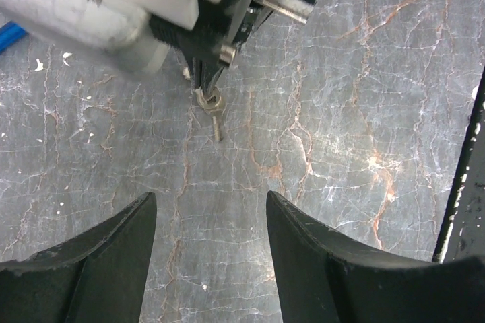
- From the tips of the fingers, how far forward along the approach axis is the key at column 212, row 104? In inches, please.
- Still 4.1 in.
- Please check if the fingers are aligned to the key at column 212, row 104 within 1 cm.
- nope
